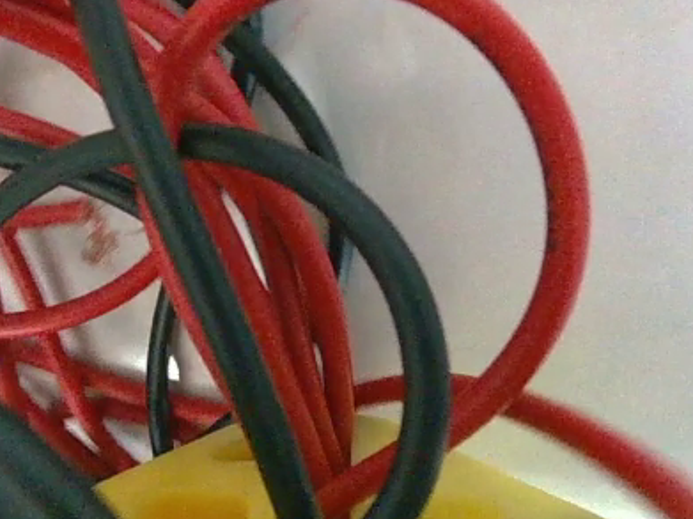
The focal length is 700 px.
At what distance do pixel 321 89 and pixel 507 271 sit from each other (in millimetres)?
31

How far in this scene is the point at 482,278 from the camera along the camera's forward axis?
85 mm

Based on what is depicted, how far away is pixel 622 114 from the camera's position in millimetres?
72

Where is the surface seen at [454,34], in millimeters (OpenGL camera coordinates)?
(11, 24, -73)

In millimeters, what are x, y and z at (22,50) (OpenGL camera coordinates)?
(-42, 27, -86)

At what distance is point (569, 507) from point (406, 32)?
0.169ft

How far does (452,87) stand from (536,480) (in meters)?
0.053

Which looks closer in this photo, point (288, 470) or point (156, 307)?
point (288, 470)

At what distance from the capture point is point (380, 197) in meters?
0.084

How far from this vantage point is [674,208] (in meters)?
0.075

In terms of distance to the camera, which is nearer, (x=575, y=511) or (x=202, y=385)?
(x=575, y=511)

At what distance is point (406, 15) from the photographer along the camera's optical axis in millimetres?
73

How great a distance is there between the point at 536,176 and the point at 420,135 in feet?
0.044

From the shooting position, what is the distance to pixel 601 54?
70 mm

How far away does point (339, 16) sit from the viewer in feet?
0.248

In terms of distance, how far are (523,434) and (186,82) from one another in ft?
0.203

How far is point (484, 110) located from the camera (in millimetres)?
76

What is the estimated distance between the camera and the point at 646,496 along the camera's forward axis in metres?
0.091

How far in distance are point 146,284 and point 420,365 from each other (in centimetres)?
4.5

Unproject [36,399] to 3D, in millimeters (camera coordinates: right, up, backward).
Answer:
(-48, -22, -107)

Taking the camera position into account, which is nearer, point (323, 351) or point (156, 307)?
point (323, 351)
